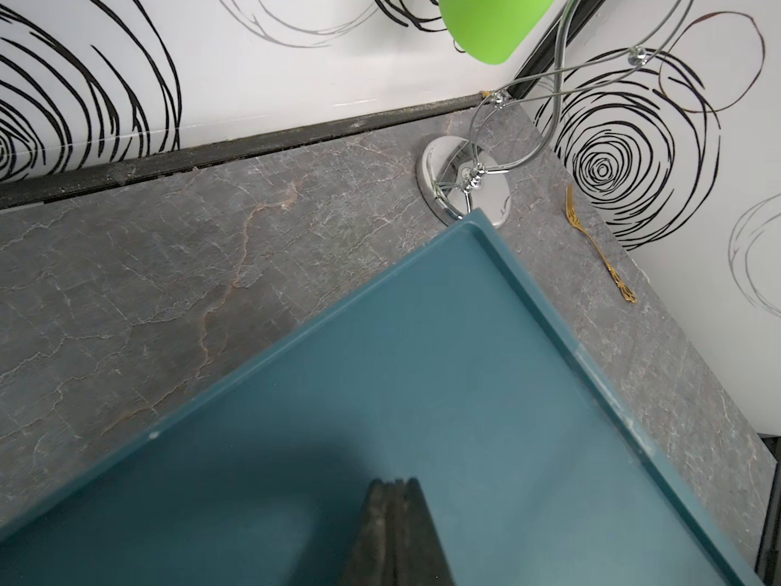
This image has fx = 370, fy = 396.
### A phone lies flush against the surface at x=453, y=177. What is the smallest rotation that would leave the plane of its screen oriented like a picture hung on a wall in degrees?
82°

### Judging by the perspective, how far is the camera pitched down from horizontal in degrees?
55°

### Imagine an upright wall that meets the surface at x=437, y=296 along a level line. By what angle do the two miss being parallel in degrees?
88°

